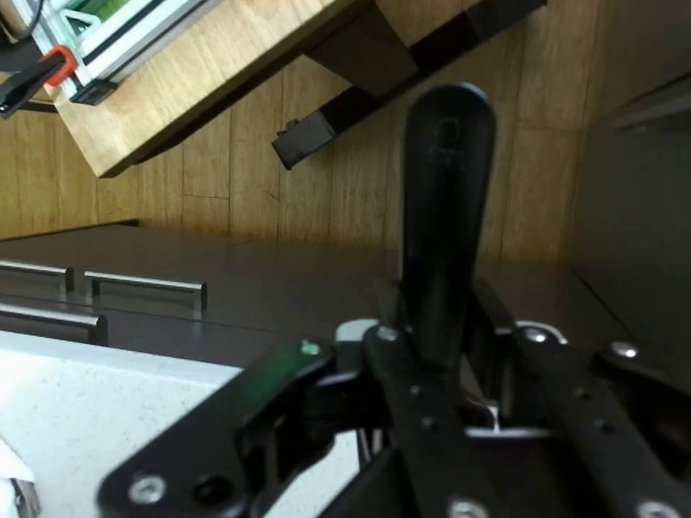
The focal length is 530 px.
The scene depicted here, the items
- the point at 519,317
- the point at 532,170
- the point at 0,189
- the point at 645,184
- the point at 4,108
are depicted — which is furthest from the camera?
the point at 0,189

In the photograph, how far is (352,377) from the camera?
0.393ft

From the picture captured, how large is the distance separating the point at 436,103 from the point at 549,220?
1.166 meters

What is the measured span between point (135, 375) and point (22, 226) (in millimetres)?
1480

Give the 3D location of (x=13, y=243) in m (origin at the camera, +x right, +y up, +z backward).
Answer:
(-0.677, 0.032, -1.060)

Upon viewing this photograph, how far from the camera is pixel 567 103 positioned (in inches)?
45.72

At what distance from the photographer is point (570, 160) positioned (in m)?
1.180

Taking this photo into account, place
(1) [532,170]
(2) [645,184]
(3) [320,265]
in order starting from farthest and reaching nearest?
(1) [532,170], (3) [320,265], (2) [645,184]

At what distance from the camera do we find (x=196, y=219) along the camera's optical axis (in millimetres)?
1455

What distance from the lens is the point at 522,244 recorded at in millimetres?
1234

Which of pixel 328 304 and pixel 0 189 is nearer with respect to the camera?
pixel 328 304

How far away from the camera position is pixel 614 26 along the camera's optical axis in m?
1.037

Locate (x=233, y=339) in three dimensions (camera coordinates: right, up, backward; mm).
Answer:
(-118, -85, -553)

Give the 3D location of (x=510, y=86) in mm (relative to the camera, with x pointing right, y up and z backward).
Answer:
(366, 383, -1182)

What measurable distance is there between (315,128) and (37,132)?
2.951 ft

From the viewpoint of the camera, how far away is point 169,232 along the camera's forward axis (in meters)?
1.400

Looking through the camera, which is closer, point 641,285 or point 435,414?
point 435,414

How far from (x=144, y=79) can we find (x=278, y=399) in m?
0.548

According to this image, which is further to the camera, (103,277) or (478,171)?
(103,277)

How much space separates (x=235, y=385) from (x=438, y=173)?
7.4cm

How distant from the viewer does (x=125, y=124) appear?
1.893 feet

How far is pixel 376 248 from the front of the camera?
1.307m

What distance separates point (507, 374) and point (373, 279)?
30.71 inches
